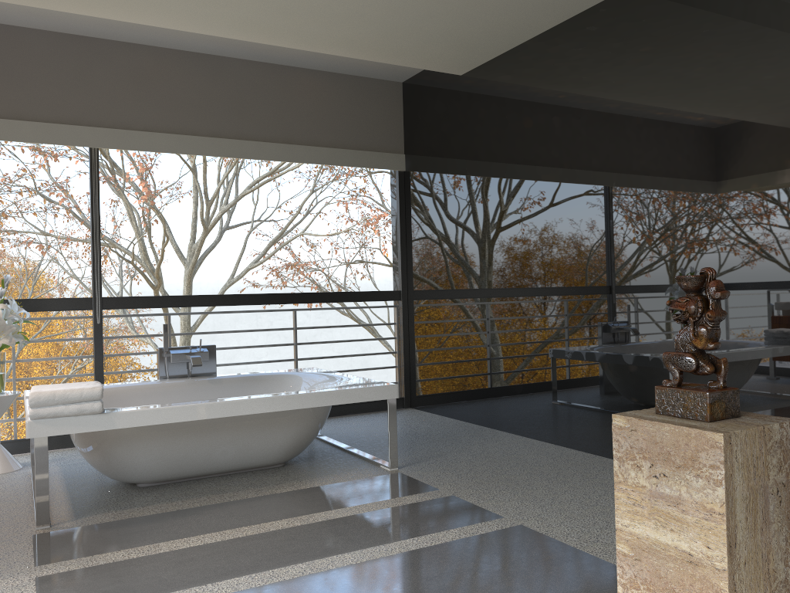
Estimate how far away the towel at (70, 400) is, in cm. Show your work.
Edges: (28, 402), (102, 396)
Real size: about 36.4 cm
Size in pixels = sqrt((102 - 28)^2 + (402 - 396)^2) = 74 px
Focal length: about 680 px
Distance = focal length * real size / size in pixels = 680 * 36.4 / 74 = 334.5 cm
